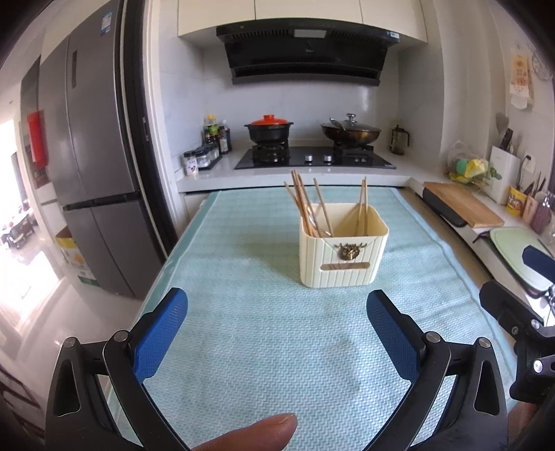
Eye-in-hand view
the surface at (323, 73) depth estimate: 38.3 inches
the surface at (110, 122) depth estimate: 24.9 inches
the surface at (390, 252) depth estimate: 19.2 inches
the surface at (241, 390) depth estimate: 9.8 inches
the surface at (397, 141) depth estimate: 44.3 inches
the surface at (313, 76) depth estimate: 39.0 inches
the surface at (397, 141) distance from the surface at (110, 122): 61.9 inches
